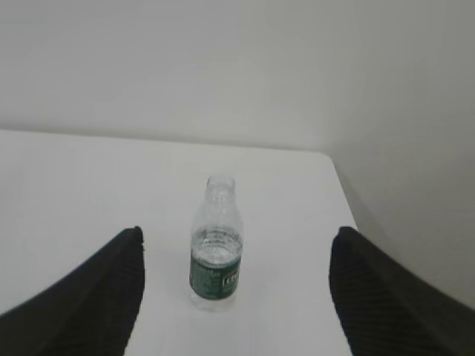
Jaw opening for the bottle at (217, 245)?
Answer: About 59 millimeters
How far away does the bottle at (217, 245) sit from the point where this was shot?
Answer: About 396 millimeters
